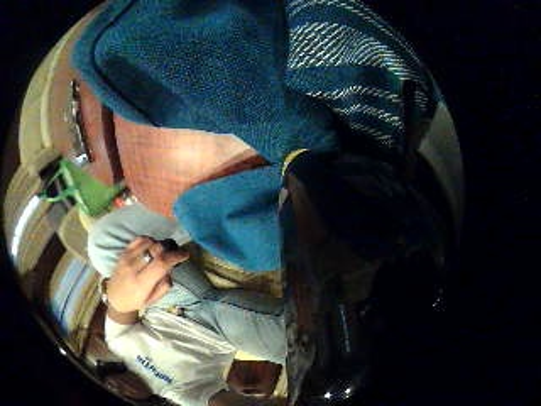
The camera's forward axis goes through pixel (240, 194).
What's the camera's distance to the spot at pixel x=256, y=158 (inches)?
Around 3.6 inches

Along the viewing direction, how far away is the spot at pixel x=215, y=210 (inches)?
Around 4.7 inches

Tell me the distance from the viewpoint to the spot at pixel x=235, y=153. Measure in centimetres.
Around 9.4 centimetres

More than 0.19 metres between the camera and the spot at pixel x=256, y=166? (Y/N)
N

